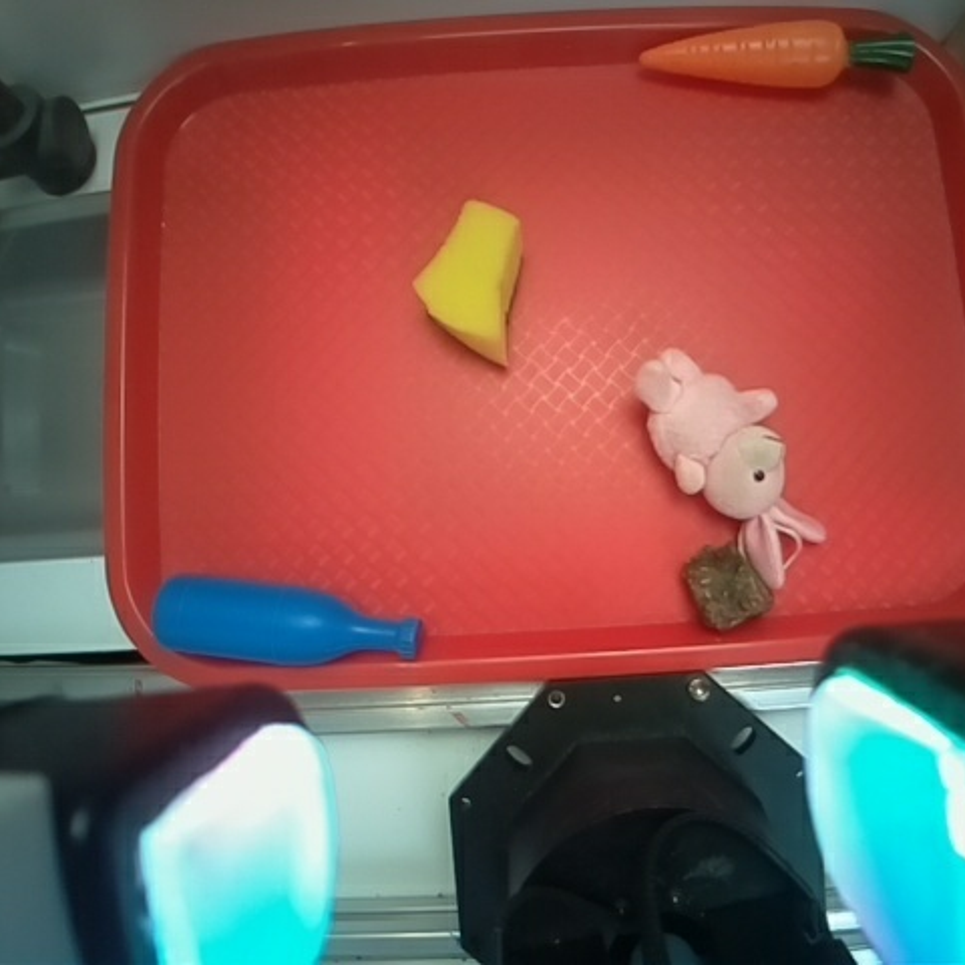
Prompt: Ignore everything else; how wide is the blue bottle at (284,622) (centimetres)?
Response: roughly 3.4 cm

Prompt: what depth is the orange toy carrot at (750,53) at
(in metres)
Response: 0.307 m.

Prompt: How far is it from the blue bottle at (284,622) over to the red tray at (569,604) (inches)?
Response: Around 4.9 in.

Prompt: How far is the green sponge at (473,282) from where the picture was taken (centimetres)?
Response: I'd say 29.8 cm.

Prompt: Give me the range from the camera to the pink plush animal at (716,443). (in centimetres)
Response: 28.7 cm.

